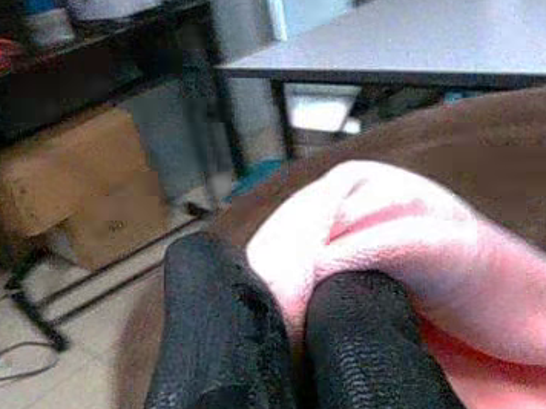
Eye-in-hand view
greater camera distance (pixel (500, 348), pixel (316, 328)): Pixel (500, 348)
pixel (470, 313) depth: 96 mm
pixel (509, 301) camera distance: 99 mm
